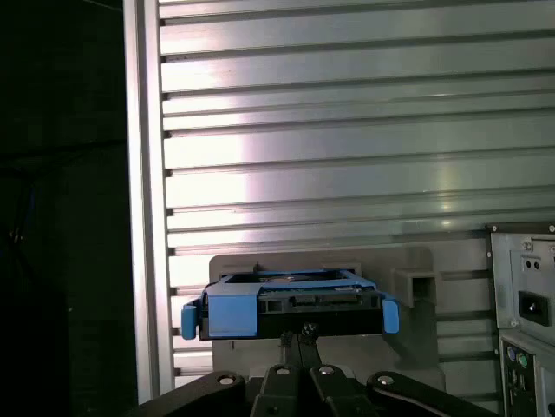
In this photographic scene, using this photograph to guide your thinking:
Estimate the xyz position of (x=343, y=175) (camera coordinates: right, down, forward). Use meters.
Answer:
(0.066, -0.037, 0.343)

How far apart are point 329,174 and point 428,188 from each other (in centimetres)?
9.9

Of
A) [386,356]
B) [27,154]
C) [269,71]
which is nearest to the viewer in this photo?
[386,356]

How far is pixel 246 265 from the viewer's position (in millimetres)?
336

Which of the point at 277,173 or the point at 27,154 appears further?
the point at 27,154

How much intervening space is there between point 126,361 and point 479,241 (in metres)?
1.188

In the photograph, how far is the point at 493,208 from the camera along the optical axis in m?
0.337

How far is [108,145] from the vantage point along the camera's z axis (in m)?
1.180

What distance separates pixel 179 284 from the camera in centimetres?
34.3

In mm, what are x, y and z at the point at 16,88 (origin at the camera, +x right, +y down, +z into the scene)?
(-931, -442, 1210)

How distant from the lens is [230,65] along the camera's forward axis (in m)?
0.350

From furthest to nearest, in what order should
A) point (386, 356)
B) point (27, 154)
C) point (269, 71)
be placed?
point (27, 154) > point (269, 71) > point (386, 356)

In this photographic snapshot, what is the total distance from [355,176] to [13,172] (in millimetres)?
1318

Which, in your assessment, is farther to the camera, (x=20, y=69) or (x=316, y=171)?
(x=20, y=69)

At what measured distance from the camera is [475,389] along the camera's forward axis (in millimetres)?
324

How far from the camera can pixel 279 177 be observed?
34.5 centimetres

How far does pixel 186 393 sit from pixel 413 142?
316 millimetres

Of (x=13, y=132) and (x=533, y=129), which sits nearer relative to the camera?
(x=533, y=129)

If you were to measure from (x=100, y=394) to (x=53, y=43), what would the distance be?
48.90 inches

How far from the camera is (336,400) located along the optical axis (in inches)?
3.66

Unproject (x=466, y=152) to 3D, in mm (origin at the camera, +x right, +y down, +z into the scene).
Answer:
(188, -60, 340)

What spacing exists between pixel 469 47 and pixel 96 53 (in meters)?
1.266

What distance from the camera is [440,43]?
34.4 cm
